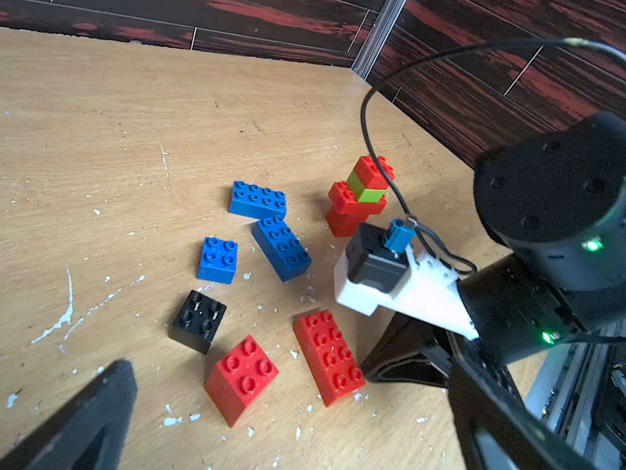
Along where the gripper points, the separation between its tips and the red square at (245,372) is 0.075 meters.
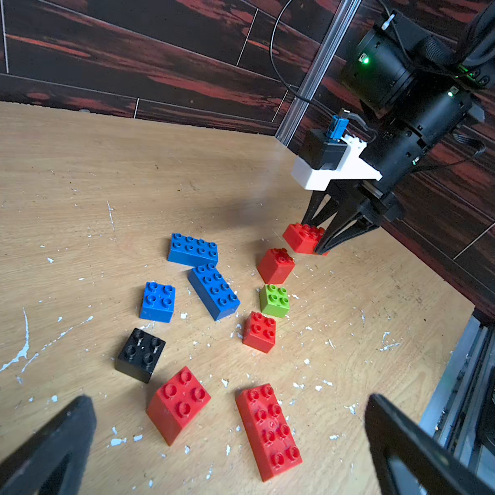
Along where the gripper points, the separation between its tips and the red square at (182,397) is 0.076 meters.
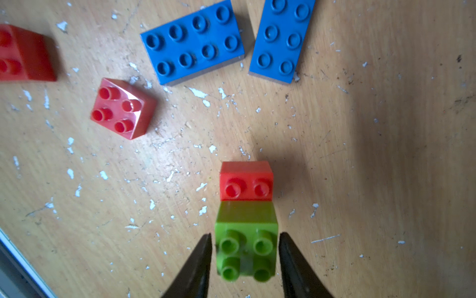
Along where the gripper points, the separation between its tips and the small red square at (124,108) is 0.054 meters.
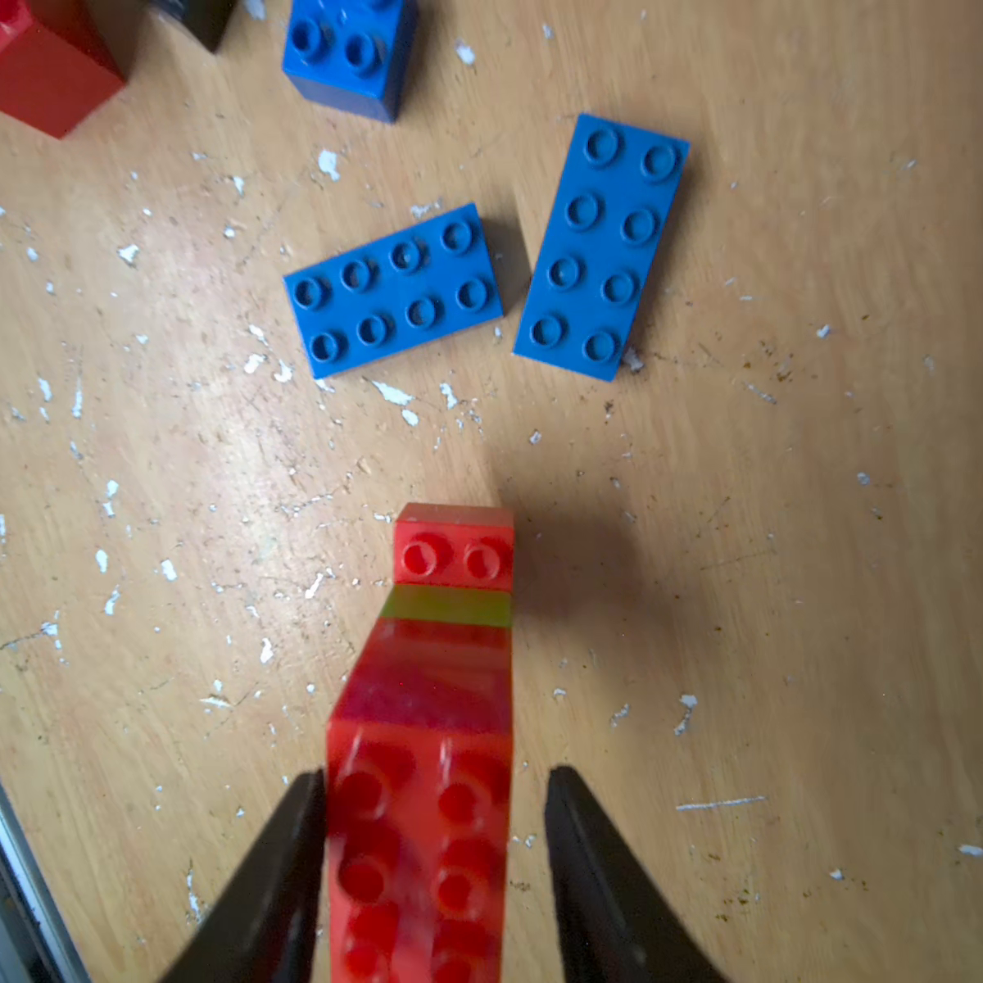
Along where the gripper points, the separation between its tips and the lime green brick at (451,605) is 0.043 meters.
